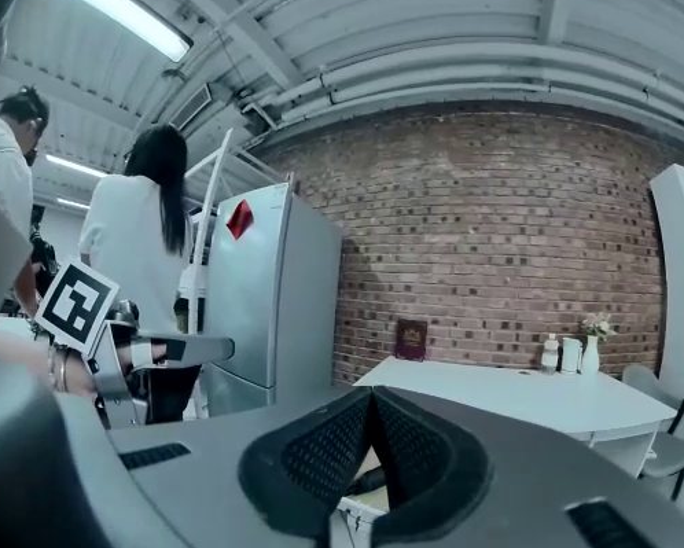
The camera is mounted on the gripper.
### depth of the surface at (331, 328)
[A] 243.0 cm
[B] 123.4 cm
B

### Distance from camera: which is greater, the desk at (528, 397) or the surface at (348, 155)?
[A] the surface at (348, 155)
[B] the desk at (528, 397)
A

### Check if the surface at (442, 138) is closer to camera than the surface at (491, 313).
[A] No
[B] Yes
A

### Of the surface at (463, 135) and the surface at (264, 153), which has the smaller depth?
[A] the surface at (264, 153)
[B] the surface at (463, 135)
B

### Checking: how far is the surface at (334, 249) from my camera right now?
[A] 122.8 cm
[B] 266.2 cm
A

### Compute the norm of the vector from the desk at (528, 397) to the surface at (348, 155).
[A] 176.1 cm
[B] 111.7 cm
A

